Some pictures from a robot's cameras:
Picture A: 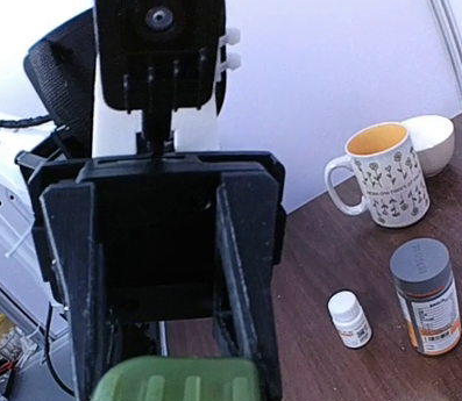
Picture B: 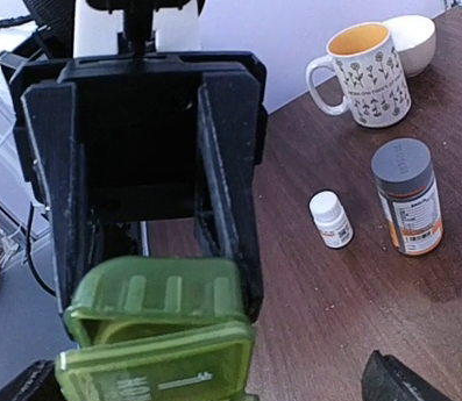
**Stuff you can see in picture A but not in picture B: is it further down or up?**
Up.

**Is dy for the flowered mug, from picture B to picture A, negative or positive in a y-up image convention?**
Negative.

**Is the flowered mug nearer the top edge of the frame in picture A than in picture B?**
No.

